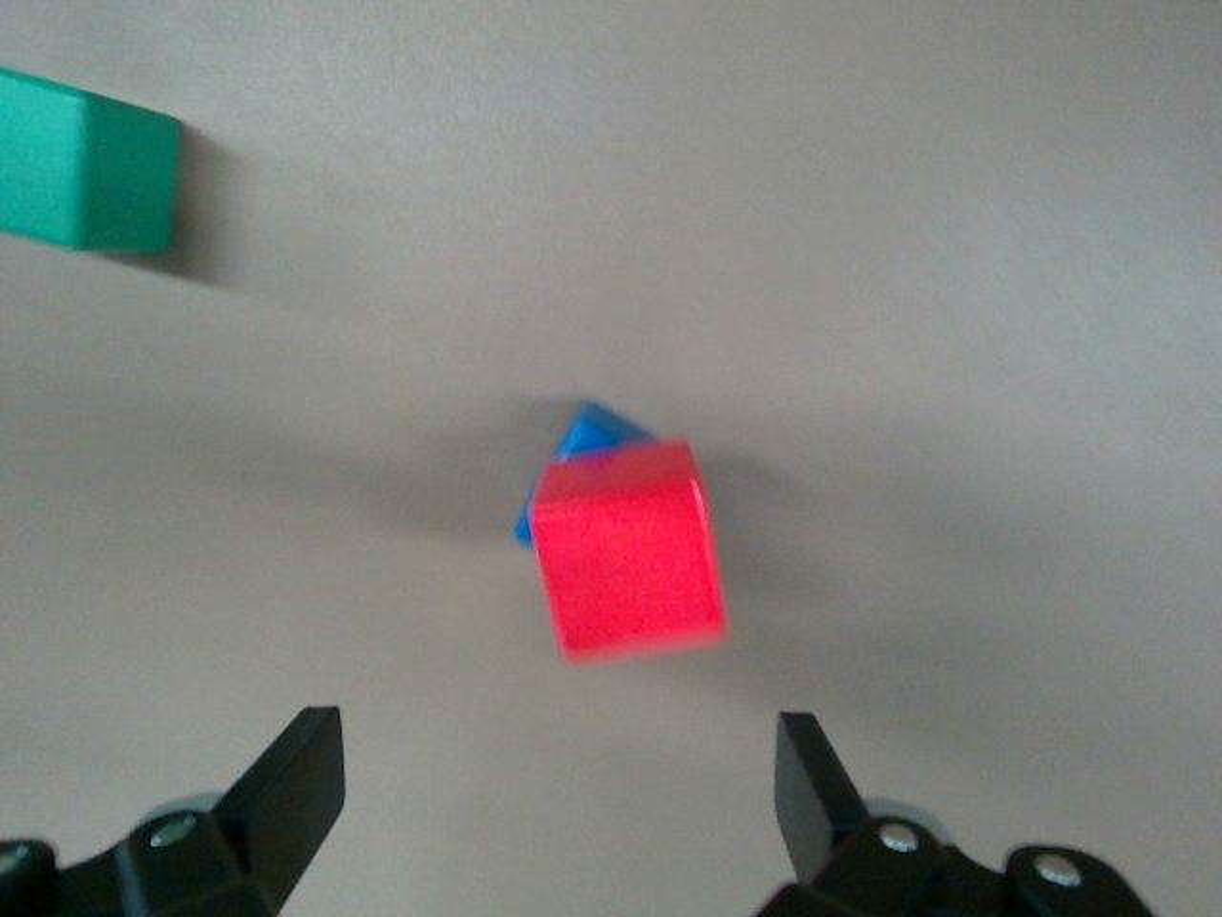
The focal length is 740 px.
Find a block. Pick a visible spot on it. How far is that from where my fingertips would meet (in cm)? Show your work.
Where the fingertips would meet: at (567, 730), depth ≈ 16.4 cm
Block: at (86, 161), depth ≈ 23.6 cm
Forward = object depth − fingertip depth = 23.6 − 16.4 = 7.2 cm
Right of the fingertips ≈ -16.0 cm
Down from the fingertips ≈ -15.7 cm
Distance = √(forward² + right² + down²) = √(7.2² + (-16.0)² + (-15.7)²) = 23.5 cm
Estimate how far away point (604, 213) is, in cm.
28.0
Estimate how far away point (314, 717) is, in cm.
14.0
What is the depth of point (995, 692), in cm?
32.9
